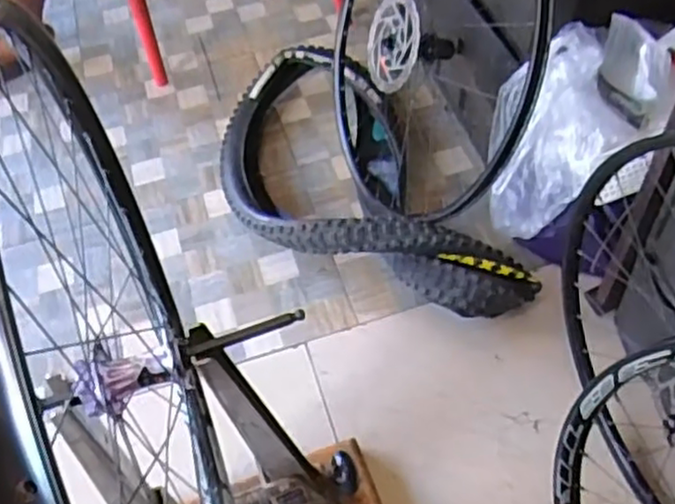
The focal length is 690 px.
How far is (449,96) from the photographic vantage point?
149.0 cm

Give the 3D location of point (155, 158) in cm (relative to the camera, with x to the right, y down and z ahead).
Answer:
(-38.2, -19.8, 145.8)

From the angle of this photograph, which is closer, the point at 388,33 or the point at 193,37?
the point at 388,33

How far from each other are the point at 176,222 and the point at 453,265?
0.558m

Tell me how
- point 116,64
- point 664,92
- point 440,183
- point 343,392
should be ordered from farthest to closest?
point 116,64, point 440,183, point 343,392, point 664,92

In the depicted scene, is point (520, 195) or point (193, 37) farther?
point (193, 37)

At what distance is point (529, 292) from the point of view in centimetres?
110.6

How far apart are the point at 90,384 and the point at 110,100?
1.195m

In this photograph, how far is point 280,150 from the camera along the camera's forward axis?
1462 millimetres

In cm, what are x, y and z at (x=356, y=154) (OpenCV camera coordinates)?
(3.9, -19.4, 137.8)

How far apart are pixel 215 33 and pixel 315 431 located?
1.053 m

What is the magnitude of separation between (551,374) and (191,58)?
43.22 inches

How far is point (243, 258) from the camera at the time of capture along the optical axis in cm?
128.8

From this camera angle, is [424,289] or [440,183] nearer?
[424,289]

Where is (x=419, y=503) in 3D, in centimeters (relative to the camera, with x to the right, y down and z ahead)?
(11.9, 36.6, 100.8)

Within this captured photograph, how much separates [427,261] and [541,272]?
21.6cm

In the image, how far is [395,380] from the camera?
109.9 centimetres

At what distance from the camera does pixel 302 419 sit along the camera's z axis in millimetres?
1115

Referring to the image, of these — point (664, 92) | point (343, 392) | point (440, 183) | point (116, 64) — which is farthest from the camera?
point (116, 64)

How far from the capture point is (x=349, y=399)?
109.1cm

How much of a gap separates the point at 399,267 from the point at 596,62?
443 millimetres

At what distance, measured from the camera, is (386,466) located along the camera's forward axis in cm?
103.3

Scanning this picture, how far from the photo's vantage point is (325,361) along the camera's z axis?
1.144 m
